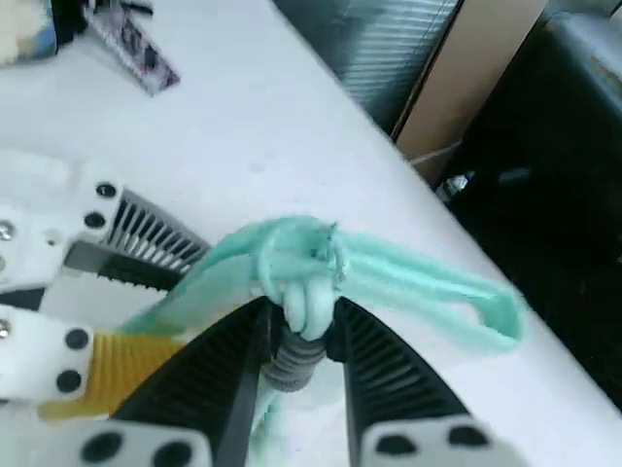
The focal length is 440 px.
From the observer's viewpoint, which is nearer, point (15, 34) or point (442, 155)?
point (15, 34)

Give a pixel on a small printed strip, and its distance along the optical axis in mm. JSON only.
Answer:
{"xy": [141, 53], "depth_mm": 453}

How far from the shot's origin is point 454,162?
1.524 meters

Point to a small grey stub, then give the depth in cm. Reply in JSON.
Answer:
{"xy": [289, 365], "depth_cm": 13.2}

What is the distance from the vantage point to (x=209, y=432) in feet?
0.261

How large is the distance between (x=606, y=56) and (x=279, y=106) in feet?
3.680

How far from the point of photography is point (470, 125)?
1.376 metres

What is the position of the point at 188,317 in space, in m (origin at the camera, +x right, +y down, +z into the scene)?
(-0.052, 0.033, 0.173)

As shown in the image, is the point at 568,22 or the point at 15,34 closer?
the point at 15,34

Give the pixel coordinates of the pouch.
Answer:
(417,281)

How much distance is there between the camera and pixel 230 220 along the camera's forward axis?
0.404m

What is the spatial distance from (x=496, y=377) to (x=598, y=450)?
4.75 inches

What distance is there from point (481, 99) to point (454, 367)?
42.49 inches

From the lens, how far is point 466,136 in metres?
1.425

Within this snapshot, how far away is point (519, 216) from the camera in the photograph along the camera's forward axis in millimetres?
623

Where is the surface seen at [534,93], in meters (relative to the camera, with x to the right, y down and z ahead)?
(0.658, -0.432, 1.358)

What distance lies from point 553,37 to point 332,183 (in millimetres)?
1096

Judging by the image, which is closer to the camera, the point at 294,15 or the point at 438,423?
the point at 438,423

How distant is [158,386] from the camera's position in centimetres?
9.1

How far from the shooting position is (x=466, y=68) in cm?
110.5
